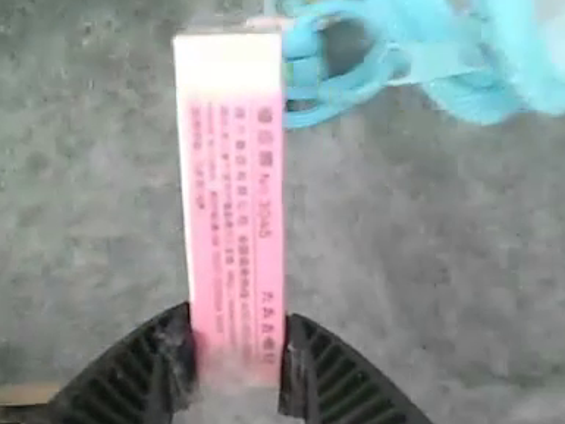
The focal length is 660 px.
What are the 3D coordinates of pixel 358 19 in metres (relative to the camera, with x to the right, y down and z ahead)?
(0.026, -0.066, 0.229)

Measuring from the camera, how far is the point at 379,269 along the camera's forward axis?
0.820 ft

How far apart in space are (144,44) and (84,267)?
8.2cm

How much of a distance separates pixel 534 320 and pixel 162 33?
178 millimetres

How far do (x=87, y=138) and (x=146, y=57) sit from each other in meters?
0.034

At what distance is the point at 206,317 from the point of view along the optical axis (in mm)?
120

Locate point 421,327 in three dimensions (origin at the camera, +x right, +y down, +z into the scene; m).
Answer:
(0.054, 0.045, 0.256)

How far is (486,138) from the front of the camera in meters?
0.244

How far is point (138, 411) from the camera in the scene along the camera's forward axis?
0.103 metres

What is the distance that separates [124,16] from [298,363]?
152 millimetres

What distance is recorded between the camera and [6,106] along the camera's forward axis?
226 mm

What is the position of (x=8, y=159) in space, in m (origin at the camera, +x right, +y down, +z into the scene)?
(-0.094, -0.018, 0.229)

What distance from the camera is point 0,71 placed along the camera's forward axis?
0.223 metres

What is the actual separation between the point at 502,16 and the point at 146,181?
0.132m

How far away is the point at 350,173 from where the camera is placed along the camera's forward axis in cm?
24.1

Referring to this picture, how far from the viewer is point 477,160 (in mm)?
246

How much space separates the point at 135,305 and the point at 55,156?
2.39 inches

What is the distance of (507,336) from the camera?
0.261 meters
